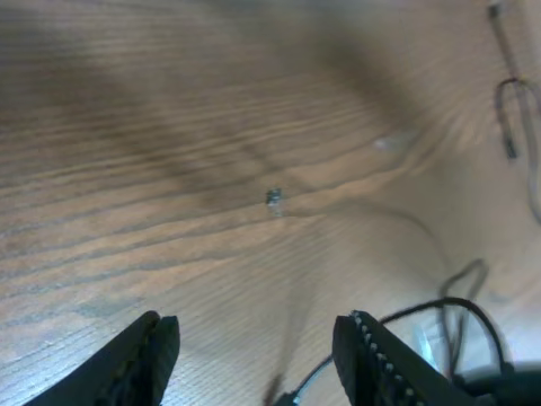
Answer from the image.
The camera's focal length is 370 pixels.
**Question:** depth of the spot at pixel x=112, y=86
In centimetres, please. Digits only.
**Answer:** 23.7

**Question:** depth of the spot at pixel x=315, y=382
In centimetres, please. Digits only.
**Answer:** 30.1

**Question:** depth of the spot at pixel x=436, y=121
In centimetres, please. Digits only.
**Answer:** 46.5

